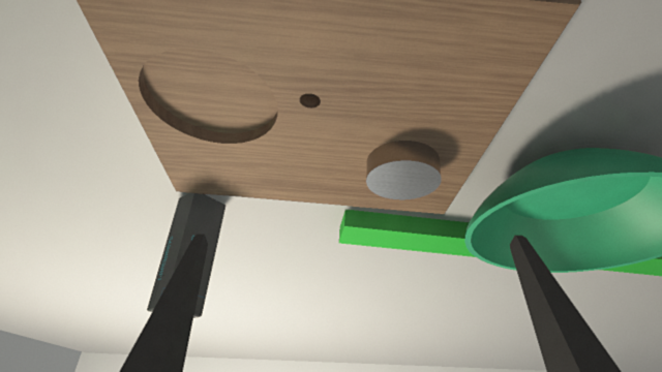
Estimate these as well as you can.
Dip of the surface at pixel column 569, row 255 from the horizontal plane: 58 degrees
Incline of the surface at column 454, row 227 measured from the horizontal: 90 degrees
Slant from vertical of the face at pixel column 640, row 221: 43 degrees
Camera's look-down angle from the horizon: 31 degrees
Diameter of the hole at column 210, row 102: 5.5 cm
